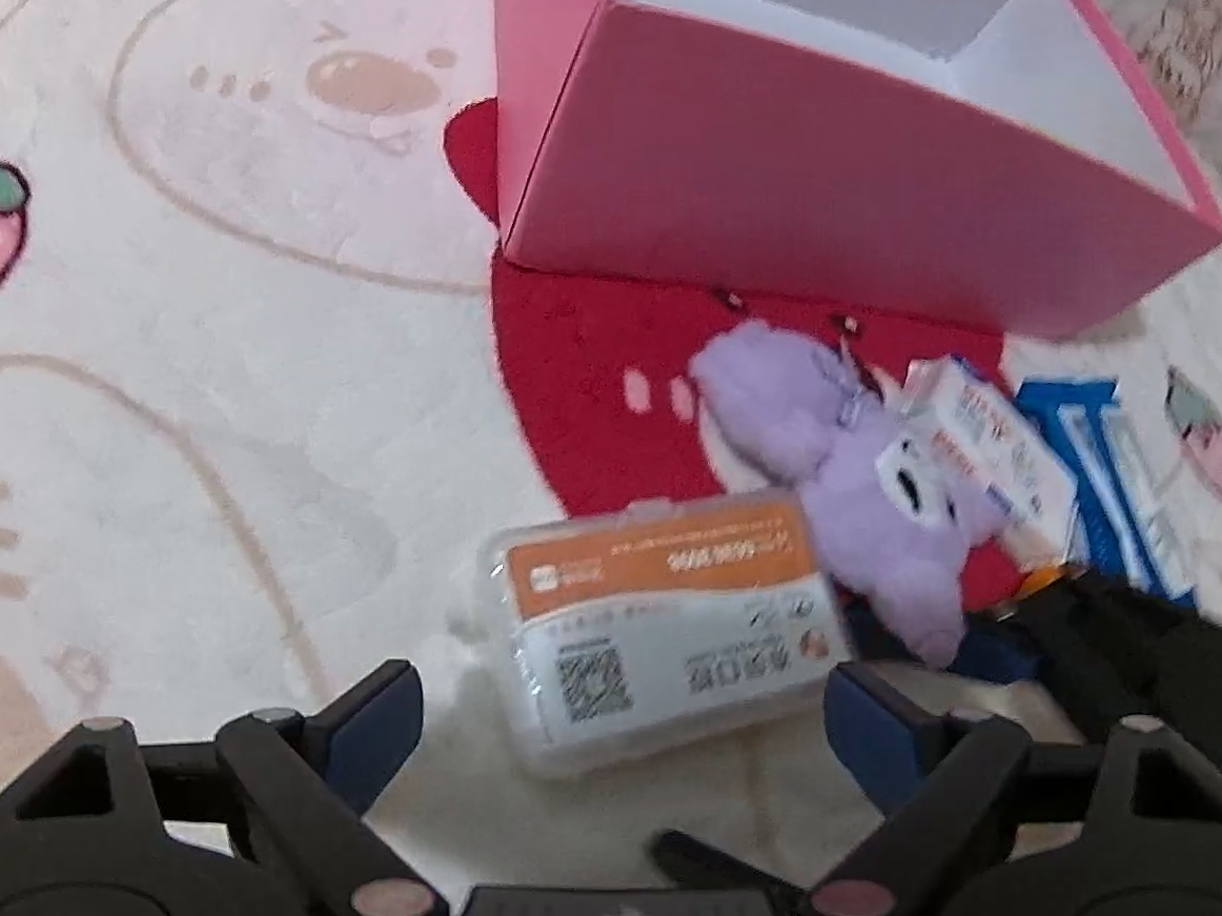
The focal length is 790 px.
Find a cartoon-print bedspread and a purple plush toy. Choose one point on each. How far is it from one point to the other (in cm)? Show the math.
Cartoon-print bedspread: at (163, 389), depth ≈ 19.1 cm
Purple plush toy: at (893, 527), depth ≈ 20.2 cm
Offset across the image ≈ 20.3 cm
Depth offset = 20.2 - 19.1 = 1.1 cm
Total distance = √(offset across the image² + depth offset²) = √(20.3² + 1.1²) = 20.3 cm
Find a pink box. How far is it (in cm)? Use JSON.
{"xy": [788, 66], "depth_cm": 17.0}
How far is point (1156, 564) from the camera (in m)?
0.279
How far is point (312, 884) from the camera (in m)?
0.060
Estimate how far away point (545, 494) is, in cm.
21.7
